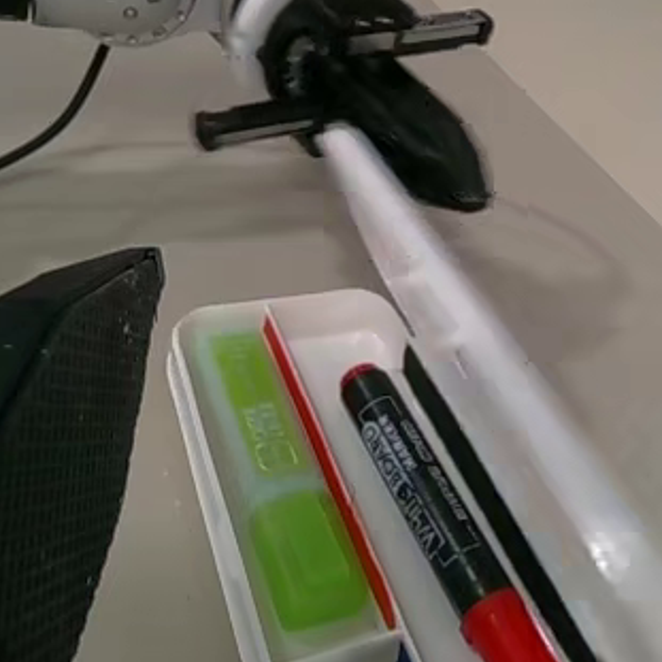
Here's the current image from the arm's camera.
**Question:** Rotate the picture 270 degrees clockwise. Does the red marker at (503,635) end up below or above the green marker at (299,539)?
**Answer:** above

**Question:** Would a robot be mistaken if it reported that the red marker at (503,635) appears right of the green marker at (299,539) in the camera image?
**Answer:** no

